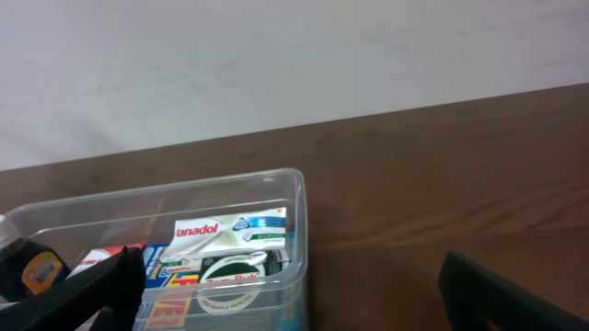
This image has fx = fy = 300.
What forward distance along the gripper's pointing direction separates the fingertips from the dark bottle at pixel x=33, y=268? 16.4 centimeters ahead.
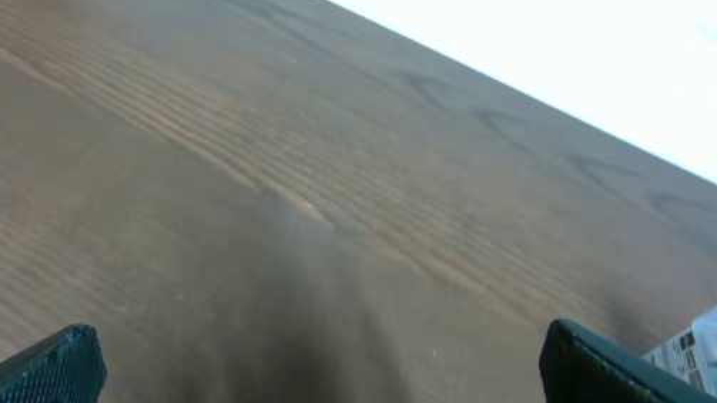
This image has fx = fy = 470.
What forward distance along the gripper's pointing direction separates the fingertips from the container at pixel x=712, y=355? 10.9 centimeters ahead.
